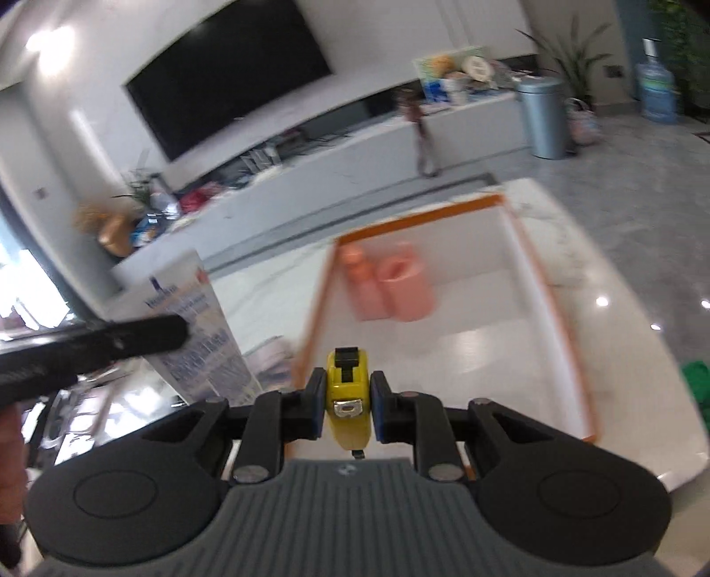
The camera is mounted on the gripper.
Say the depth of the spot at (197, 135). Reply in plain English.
The spot at (197, 135) appears at a camera distance of 1.739 m.
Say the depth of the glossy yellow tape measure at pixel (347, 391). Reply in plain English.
The glossy yellow tape measure at pixel (347, 391) appears at a camera distance of 0.111 m.
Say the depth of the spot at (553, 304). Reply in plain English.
The spot at (553, 304) appears at a camera distance of 0.221 m.
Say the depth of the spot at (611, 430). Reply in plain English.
The spot at (611, 430) appears at a camera distance of 0.218 m.
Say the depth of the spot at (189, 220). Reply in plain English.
The spot at (189, 220) appears at a camera distance of 1.990 m.
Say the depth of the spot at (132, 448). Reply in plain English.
The spot at (132, 448) appears at a camera distance of 0.056 m.
